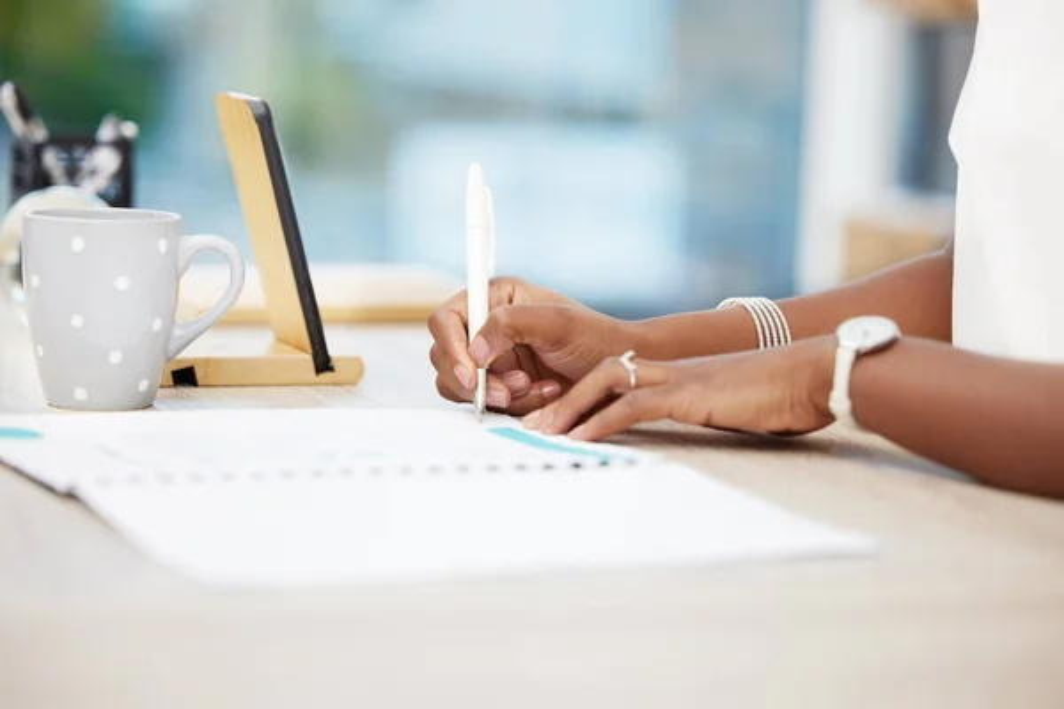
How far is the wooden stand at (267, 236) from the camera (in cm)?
152.6
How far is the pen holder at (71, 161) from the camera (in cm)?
228.4
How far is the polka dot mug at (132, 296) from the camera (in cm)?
137.2
